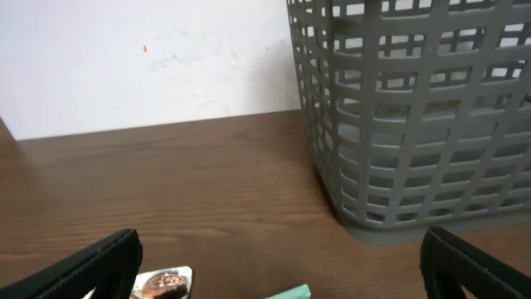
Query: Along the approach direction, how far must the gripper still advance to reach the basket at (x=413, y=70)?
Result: 4 inches
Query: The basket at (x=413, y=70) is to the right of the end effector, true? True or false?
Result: true
